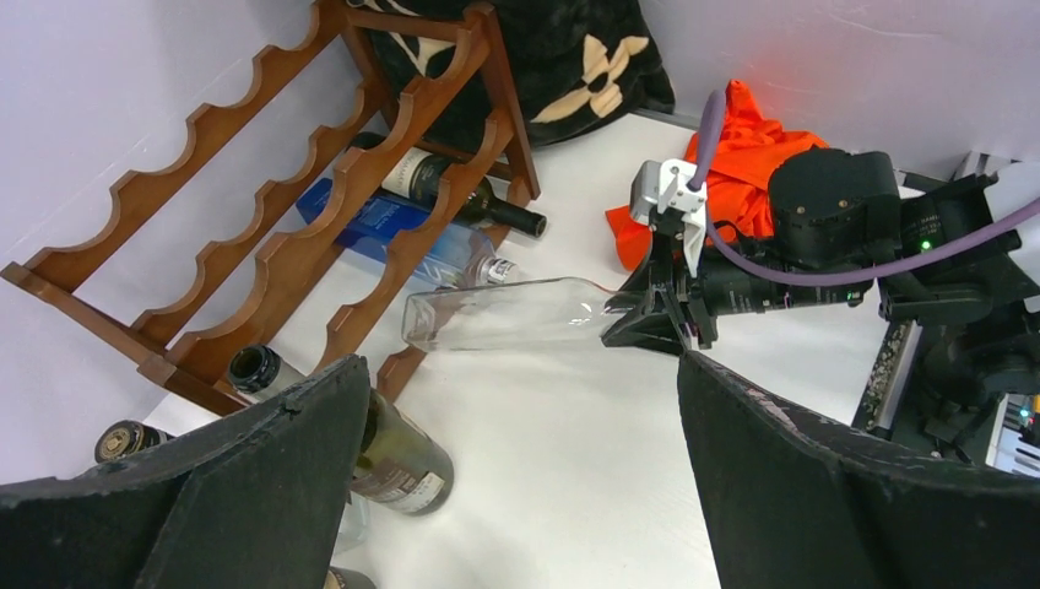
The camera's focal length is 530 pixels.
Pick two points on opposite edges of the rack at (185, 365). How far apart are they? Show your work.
Physical size ≈ 43.1 cm
Edge pixels: (126, 355), (501, 34)
Size in pixels = √((501 − 126)² + (355 − 34)²) = 494 px
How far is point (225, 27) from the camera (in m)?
0.585
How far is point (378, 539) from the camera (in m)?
0.527
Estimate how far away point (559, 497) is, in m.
0.515
